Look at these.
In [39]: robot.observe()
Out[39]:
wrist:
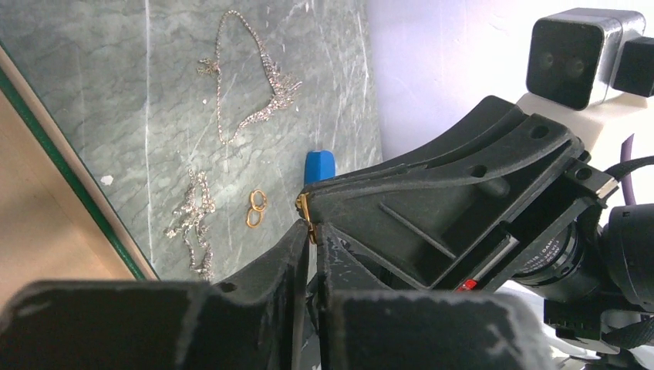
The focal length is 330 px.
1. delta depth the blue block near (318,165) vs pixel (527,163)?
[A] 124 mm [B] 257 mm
[B] 257 mm
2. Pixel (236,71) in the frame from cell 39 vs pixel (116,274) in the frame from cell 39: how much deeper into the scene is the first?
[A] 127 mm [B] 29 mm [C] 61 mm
[A] 127 mm
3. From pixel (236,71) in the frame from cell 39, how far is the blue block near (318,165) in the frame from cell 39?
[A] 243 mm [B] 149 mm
[B] 149 mm
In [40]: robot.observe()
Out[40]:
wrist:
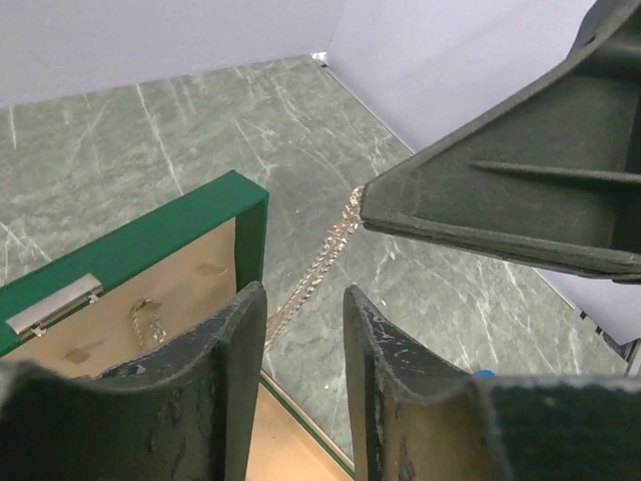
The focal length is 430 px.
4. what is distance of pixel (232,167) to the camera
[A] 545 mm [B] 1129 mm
[A] 545 mm
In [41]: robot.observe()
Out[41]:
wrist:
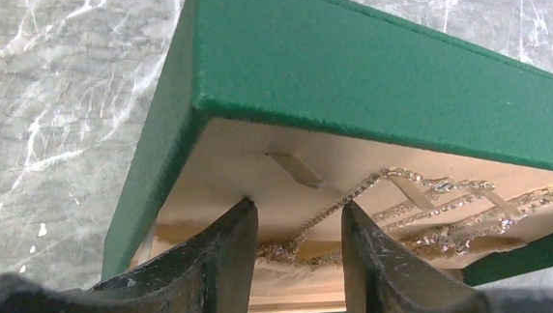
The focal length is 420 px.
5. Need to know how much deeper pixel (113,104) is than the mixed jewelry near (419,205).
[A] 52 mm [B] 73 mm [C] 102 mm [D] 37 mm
[C] 102 mm
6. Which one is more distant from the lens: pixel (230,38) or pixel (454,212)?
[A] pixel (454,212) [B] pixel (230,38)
[A] pixel (454,212)
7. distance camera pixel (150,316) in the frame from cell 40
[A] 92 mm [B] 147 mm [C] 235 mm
[C] 235 mm
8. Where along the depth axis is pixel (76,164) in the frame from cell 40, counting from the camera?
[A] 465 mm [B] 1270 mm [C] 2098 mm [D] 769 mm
[A] 465 mm
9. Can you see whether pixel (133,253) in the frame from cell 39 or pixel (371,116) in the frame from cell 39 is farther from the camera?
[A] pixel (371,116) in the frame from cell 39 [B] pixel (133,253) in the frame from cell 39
[A] pixel (371,116) in the frame from cell 39
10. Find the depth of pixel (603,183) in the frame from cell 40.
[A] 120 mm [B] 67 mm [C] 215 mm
[A] 120 mm
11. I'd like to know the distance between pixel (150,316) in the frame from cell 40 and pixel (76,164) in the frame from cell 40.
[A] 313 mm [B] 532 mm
[A] 313 mm
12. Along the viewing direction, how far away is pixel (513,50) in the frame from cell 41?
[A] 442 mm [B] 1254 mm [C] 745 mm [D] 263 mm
[A] 442 mm
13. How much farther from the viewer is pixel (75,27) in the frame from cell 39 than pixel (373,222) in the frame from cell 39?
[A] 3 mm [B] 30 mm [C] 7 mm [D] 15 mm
[B] 30 mm
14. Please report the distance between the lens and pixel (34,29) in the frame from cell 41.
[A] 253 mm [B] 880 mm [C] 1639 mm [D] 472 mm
[A] 253 mm
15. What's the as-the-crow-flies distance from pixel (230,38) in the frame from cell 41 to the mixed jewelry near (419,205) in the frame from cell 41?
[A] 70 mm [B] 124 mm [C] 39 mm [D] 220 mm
[B] 124 mm
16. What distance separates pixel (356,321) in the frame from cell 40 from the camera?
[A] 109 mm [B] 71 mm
[A] 109 mm
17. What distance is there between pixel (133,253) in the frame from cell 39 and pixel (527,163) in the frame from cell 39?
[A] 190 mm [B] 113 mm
[A] 190 mm
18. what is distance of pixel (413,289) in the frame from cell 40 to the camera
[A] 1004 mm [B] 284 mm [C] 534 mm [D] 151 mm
[C] 534 mm
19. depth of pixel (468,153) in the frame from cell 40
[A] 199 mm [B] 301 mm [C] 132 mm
[C] 132 mm
